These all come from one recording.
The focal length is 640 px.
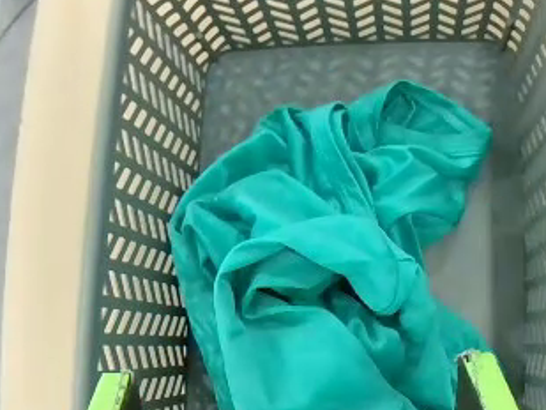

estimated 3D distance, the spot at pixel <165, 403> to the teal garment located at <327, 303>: 11.8 cm
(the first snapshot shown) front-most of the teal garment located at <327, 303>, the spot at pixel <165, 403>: the teal garment located at <327, 303>
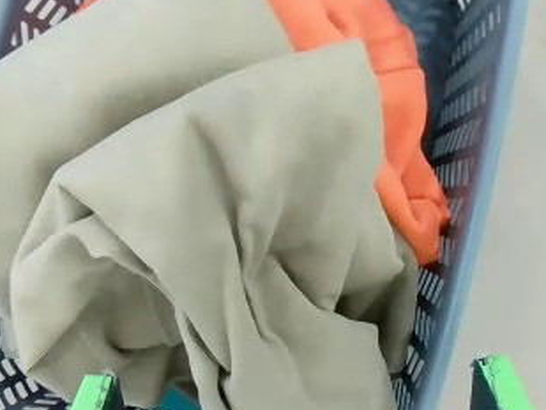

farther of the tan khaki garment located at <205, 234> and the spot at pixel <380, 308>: the spot at pixel <380, 308>
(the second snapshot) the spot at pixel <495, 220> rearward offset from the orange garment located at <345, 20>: 10.3 cm
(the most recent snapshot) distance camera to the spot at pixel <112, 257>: 19.7 cm
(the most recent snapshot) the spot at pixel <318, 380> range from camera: 22.3 cm
